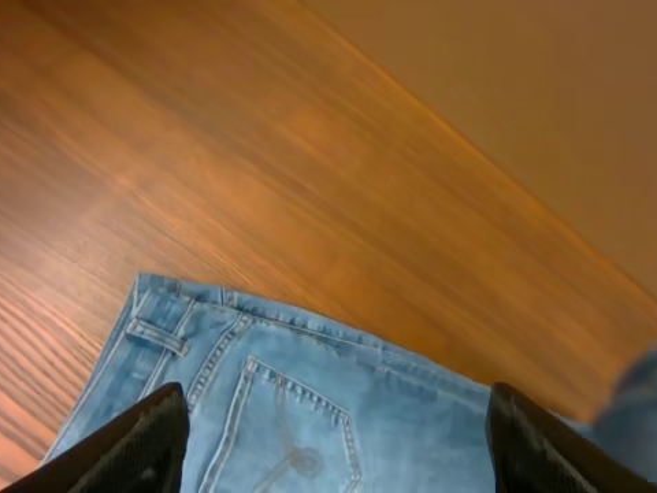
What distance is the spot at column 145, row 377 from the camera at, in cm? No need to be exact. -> 39 centimetres
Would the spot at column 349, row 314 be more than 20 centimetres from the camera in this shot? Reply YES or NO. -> YES
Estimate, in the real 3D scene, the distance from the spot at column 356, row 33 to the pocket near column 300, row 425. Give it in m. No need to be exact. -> 0.50 metres
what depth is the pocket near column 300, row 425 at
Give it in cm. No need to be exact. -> 42 centimetres
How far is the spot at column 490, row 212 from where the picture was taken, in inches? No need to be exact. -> 24 inches
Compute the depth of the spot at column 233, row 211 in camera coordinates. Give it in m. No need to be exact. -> 0.48 metres
